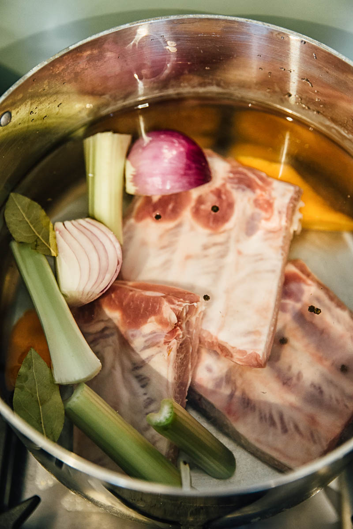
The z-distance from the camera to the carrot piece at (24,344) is 0.485m.
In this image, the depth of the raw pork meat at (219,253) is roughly 0.497m.
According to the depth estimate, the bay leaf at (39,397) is 0.442m from the camera.
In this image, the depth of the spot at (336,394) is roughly 0.464m.
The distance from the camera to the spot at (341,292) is 0.502m.
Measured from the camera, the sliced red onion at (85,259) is 0.496m away.
